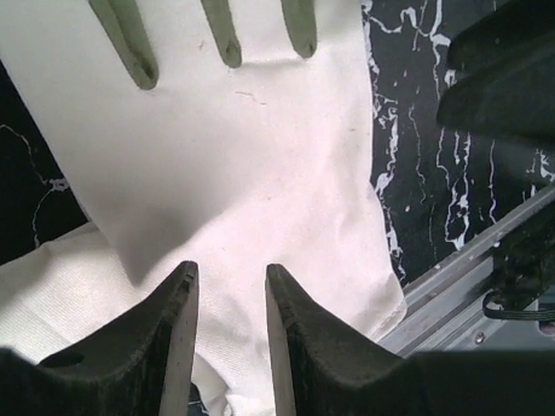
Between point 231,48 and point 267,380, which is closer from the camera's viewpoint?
point 231,48

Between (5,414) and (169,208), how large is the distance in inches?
5.23

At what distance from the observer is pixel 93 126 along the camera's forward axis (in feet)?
0.466

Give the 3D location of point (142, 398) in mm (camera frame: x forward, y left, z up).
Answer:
(62, 18, -26)

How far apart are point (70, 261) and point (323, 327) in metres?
0.096

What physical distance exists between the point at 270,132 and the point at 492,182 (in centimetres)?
20.6

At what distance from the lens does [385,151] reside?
0.855 feet

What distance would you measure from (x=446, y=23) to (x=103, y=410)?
26.9 centimetres

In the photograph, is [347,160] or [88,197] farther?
[347,160]

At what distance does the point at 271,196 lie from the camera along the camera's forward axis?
195 millimetres

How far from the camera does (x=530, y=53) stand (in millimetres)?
136

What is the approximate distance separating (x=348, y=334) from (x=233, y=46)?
0.114m

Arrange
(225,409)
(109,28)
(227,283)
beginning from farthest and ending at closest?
(225,409)
(227,283)
(109,28)

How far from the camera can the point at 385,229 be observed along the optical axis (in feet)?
0.840

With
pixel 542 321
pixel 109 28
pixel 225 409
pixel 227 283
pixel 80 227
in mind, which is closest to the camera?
pixel 109 28

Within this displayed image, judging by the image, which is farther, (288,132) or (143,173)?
(288,132)

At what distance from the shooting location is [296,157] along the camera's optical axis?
19.9 cm

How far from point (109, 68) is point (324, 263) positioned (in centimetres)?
13.7

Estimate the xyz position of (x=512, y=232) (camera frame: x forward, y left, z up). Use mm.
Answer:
(363, -171, -18)

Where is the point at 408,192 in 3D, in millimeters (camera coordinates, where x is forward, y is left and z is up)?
(282, -75, 9)

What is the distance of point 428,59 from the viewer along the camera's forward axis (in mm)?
262

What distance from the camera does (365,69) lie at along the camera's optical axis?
0.208 m

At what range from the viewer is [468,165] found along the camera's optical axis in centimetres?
30.9
